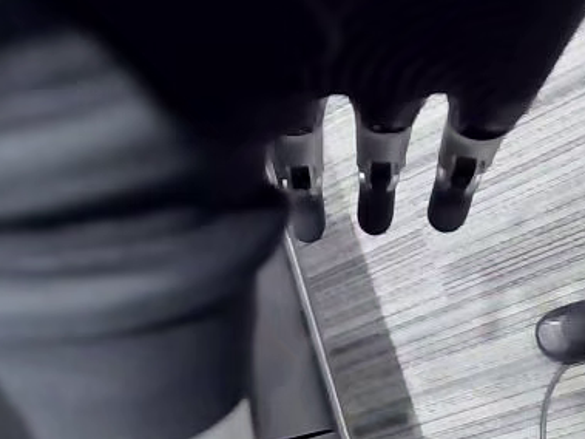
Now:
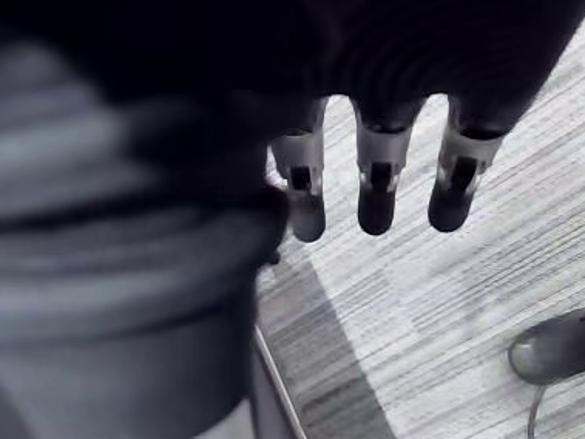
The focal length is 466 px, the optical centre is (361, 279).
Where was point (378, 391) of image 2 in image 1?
[399, 349]
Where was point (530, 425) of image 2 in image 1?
[545, 402]
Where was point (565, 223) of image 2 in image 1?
out of view
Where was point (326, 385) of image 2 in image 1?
[349, 336]
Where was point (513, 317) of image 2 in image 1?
[546, 294]
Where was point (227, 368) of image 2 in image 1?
on the gripper
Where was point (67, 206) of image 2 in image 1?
on the gripper
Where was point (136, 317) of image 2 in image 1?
on the gripper
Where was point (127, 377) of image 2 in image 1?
on the gripper
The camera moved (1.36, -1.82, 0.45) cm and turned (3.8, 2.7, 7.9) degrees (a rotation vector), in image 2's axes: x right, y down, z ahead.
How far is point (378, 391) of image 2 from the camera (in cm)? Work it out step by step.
Match in image 1: (399, 349)
Lens distortion: small
Corrected for the turn = (399, 349) rotated by (-3.8, -2.7, -7.9) degrees = (389, 376)
Disparity in y = 376 − 391 = -15 px
Pixels from centre = 376 − 279 = 97 px
Depth = (focal length × move down − pixels from centre × move ahead) / disparity = (466 × (-1.82) − 97 × 0.45) / (-15) = (-848.12 − 43.65) / (-15) = -891.77 / (-15) = 59.5 cm
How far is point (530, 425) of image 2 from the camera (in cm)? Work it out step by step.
Match in image 1: (545, 402)
Lens distortion: small
Corrected for the turn = (545, 402) rotated by (-3.8, -2.7, -7.9) degrees = (540, 408)
Disparity in y = 408 − 425 = -17 px
Pixels from centre = 408 − 279 = 129 px
Depth = (focal length × move down − pixels from centre × move ahead) / disparity = (466 × (-1.82) − 129 × 0.45) / (-17) = (-848.12 − 58.05) / (-17) = -906.17 / (-17) = 53.3 cm
